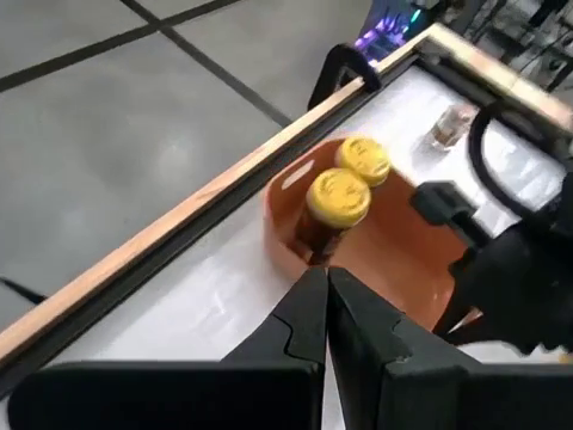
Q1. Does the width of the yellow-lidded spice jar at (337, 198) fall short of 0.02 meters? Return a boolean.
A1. false

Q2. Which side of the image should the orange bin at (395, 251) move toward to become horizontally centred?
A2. left

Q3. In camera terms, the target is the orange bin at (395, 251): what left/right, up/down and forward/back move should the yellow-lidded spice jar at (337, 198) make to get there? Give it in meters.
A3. 0.08 meters right / 0.05 meters down / 0.12 meters forward

